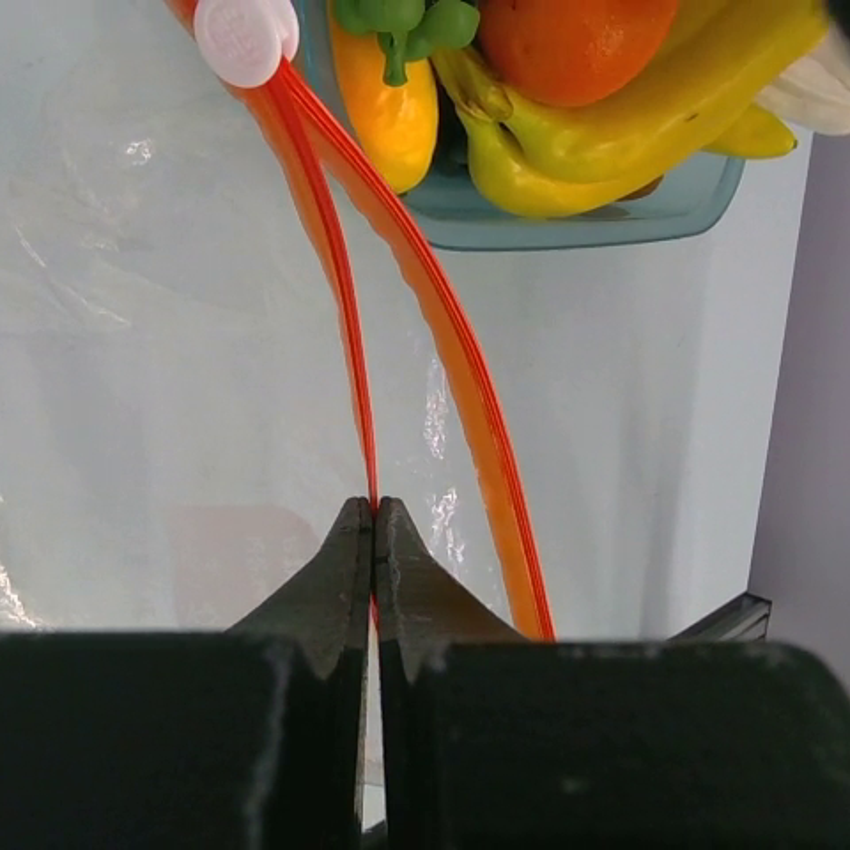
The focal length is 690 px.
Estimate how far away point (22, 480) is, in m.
0.26
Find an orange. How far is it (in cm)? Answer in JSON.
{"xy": [562, 52], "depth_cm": 25.7}
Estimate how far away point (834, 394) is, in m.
0.80
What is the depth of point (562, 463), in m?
0.51
